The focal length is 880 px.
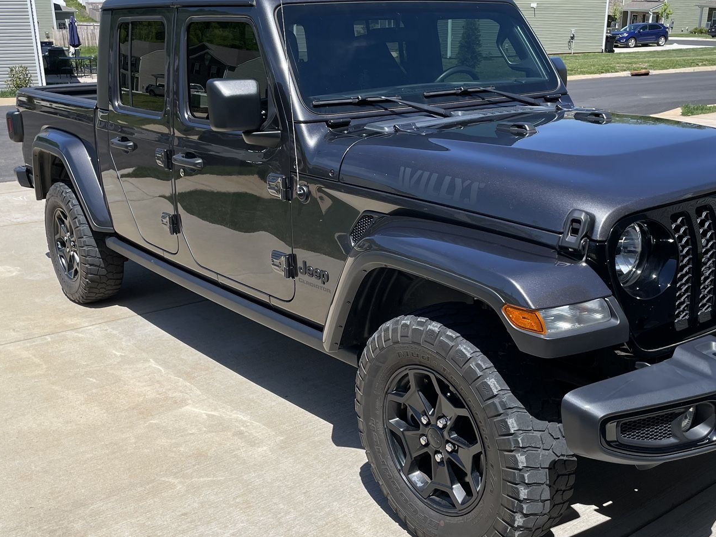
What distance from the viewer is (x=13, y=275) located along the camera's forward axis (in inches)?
270

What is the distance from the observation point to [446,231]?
3.11 meters

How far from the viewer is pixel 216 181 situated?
14.0ft

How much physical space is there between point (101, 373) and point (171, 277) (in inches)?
26.5

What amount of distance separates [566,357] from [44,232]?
631 centimetres

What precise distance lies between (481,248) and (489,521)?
91cm

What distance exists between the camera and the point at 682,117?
51.7 feet

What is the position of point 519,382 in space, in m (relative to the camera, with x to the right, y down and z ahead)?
(0.53, 0.38, 2.91)

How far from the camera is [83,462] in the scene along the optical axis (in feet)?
13.1

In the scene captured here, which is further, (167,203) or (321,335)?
(167,203)

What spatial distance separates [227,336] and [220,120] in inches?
83.5

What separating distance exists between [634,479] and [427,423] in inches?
43.6

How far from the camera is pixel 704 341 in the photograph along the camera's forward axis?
9.47 feet

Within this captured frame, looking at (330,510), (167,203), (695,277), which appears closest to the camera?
(695,277)

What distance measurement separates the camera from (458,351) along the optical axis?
9.52 feet

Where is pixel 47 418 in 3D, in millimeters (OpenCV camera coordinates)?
(-1536, 742, 4420)

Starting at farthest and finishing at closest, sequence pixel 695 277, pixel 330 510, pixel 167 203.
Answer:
pixel 167 203 → pixel 330 510 → pixel 695 277

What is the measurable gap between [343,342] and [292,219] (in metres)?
0.60

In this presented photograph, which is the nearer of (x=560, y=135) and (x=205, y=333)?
(x=560, y=135)

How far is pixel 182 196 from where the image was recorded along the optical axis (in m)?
4.58

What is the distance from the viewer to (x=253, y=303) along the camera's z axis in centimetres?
424

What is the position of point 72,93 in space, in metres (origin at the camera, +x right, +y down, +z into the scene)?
(-2.13, -1.31, 6.67)

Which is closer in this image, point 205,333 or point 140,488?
point 140,488
